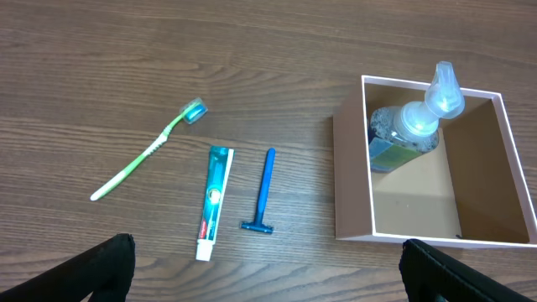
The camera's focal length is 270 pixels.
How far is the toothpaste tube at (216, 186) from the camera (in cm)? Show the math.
Actual span ≈ 14.4 cm
Edge pixels: (206, 260), (222, 147)
Apparent span = √((222 − 206)² + (260 − 147)²) = 114 px
Distance = focal length × actual span / apparent span = 270 × 14.4 / 114 = 34.1 cm
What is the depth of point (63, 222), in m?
0.323
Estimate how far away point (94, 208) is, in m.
0.333
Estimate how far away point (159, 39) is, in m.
0.431
